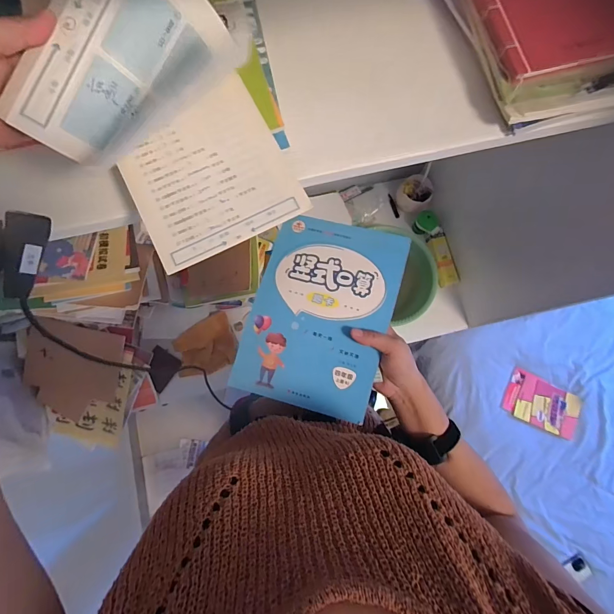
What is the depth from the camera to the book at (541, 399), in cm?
129.7
